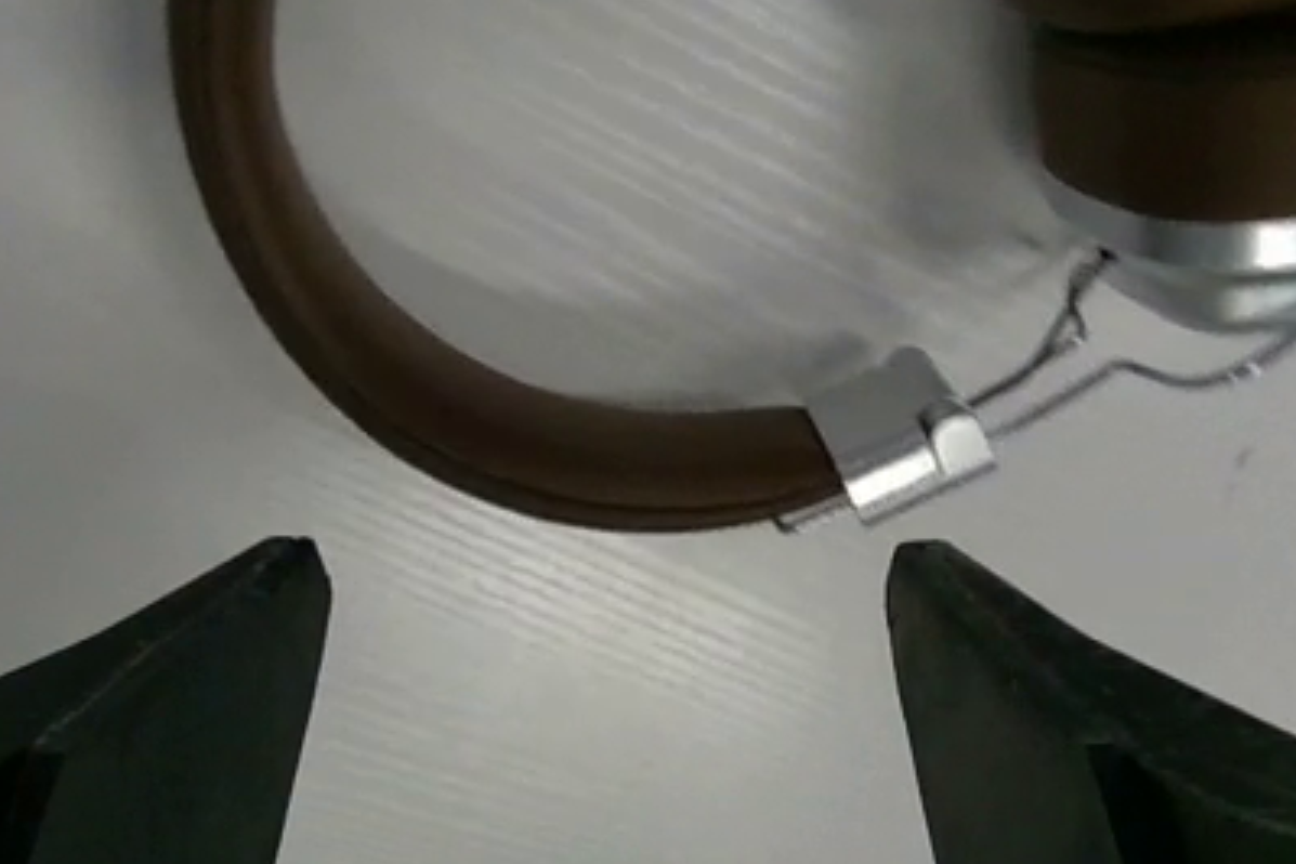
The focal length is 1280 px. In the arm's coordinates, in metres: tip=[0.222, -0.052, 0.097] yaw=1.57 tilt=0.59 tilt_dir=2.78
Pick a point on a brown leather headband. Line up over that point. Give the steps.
Brown leather headband: at (534, 453)
Going straight down, the gripper lands at: (508, 367)
Offset right in the image ≈ 0.002 m
Offset up in the image ≈ -0.010 m
Image right, in the arm's axes = (cos(yaw), sin(yaw)) = (cos(1.57), sin(1.57)) = (0.001, 1.000)
Image up, in the arm's axes = (-sin(yaw), cos(yaw)) = (-1.000, 0.001)
Move = offset right * image right + offset up * image up = 0.002 * (0.001, 1.000) + (-0.010) * (-1.000, 0.001) = (0.010, 0.002) m
Goal = tip + move = (0.222, -0.052) + (0.010, 0.002) = (0.232, -0.050) m
Distance to move = sqrt(0.010^2 + 0.002^2) = 0.010 m
Lined up before the move (within 0.02 m)? 0.010 < 0.02, so yes
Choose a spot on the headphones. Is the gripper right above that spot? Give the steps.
Headphones: at (1294, 128)
Going straight down, the gripper lands at: (508, 367)
Offset right in the image ≈ 0.103 m
Offset up in the image ≈ 0.045 m
Image right, in the arm's axes = (cos(yaw), sin(yaw)) = (cos(1.57), sin(1.57)) = (0.001, 1.000)
Image up, in the arm's axes = (-sin(yaw), cos(yaw)) = (-1.000, 0.001)
Move = offset right * image right + offset up * image up = 0.103 * (0.001, 1.000) + 0.045 * (-1.000, 0.001) = (-0.045, 0.103) m
Goal = tip + move = (0.222, -0.052) + (-0.045, 0.103) = (0.177, 0.051) m
Distance to move = sqrt((-0.045)^2 + 0.103^2) = 0.112 m
Lined up (within 0.02 m)? 0.112 >= 0.02, so no
